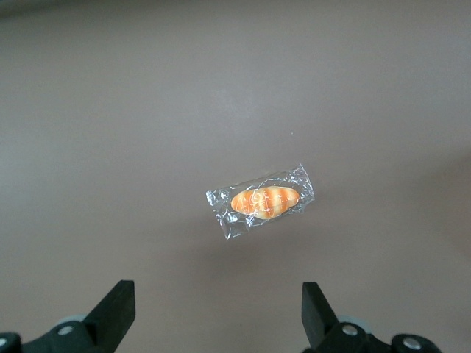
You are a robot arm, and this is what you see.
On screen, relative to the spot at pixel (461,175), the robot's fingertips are lower.
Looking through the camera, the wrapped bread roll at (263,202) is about 538 millimetres away.
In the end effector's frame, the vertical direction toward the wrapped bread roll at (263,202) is down.
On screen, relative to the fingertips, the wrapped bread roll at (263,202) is higher.
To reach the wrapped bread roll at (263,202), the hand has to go right.
